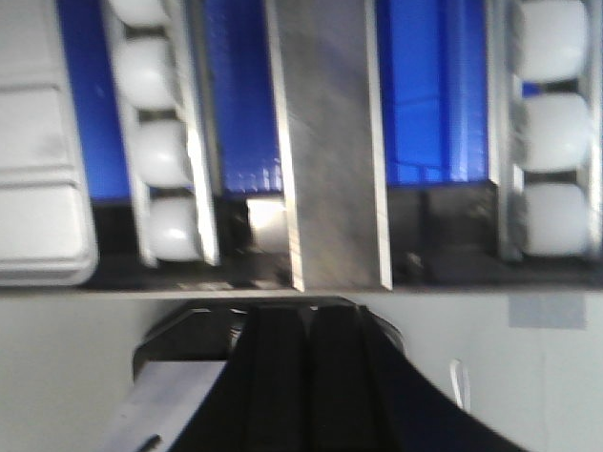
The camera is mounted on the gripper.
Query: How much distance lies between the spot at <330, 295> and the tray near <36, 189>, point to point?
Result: 5.6 inches
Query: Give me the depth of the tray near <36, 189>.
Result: 8.6 inches
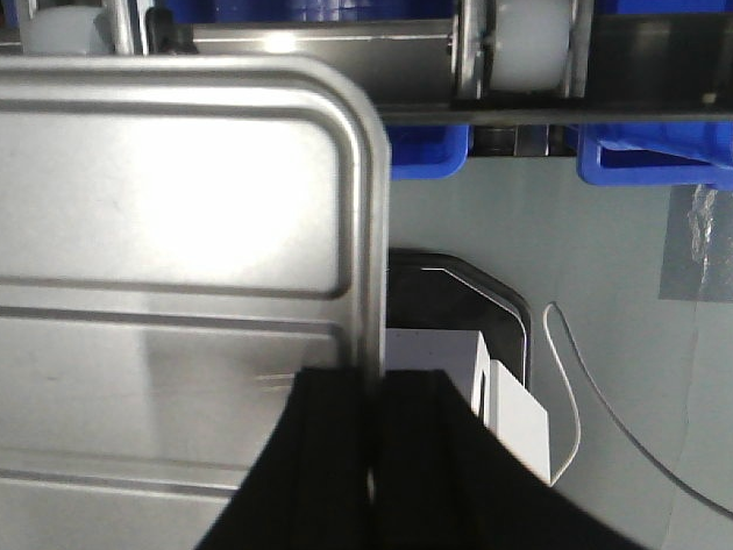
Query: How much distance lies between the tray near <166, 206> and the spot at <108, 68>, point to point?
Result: 1.1 inches
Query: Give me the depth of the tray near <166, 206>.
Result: 4.4 inches
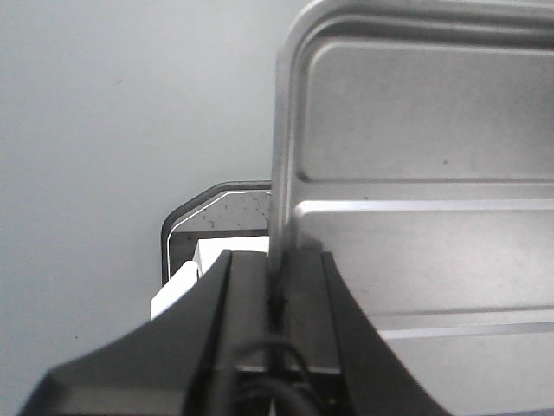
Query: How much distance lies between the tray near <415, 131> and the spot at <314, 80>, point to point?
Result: 1.3 inches
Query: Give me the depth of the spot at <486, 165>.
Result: 5.1 inches
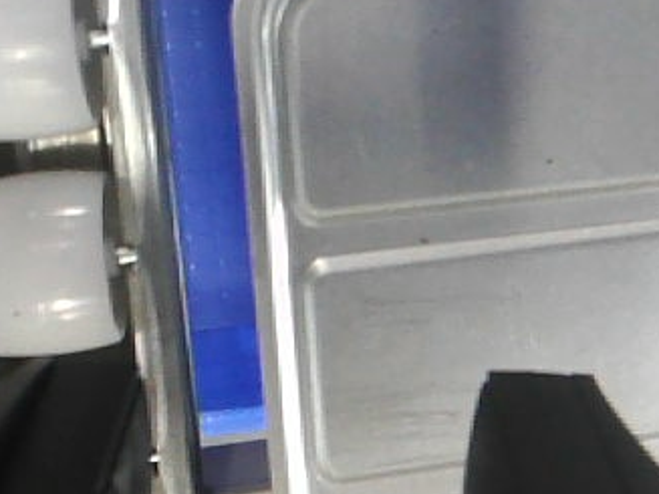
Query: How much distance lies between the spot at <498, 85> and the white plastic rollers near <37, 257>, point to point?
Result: 3.2 inches
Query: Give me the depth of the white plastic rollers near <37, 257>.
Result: 6.3 inches
